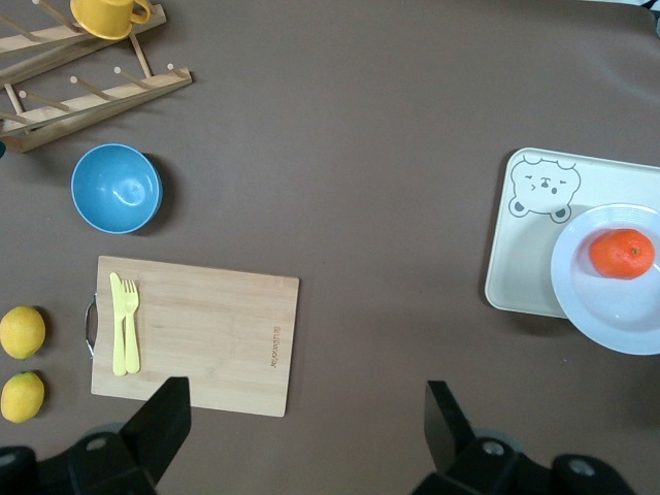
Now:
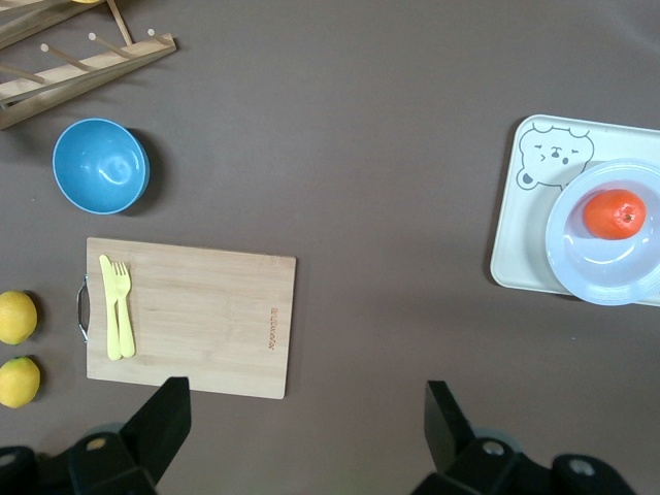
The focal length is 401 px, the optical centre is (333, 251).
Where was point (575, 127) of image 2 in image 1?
[563, 160]
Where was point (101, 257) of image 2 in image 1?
[111, 274]
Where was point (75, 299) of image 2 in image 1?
[84, 315]
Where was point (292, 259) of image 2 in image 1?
[295, 280]
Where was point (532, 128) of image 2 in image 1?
[523, 160]
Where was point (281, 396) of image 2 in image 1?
[281, 414]
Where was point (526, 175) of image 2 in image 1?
[518, 204]
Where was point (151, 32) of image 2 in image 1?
[170, 66]
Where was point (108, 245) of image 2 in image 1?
[119, 264]
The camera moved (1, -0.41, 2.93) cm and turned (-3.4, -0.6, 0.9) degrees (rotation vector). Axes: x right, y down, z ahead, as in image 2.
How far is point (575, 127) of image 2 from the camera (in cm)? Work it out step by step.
In image 1: (563, 160)
Lens distortion: small
With the camera's turn undone = (563, 160) rotated by (3.4, 0.6, -0.9) degrees = (571, 130)
Disparity in x = 571 − 575 = -4 px, too small to triangulate
Depth by eye ≈ 59.8 cm
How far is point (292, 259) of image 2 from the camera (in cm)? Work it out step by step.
In image 1: (295, 280)
Lens distortion: small
With the camera's turn undone = (295, 280) rotated by (3.4, 0.6, -0.9) degrees = (300, 257)
Disparity in x = 300 − 292 = 8 px, too small to triangulate
Depth by eye ≈ 62.3 cm
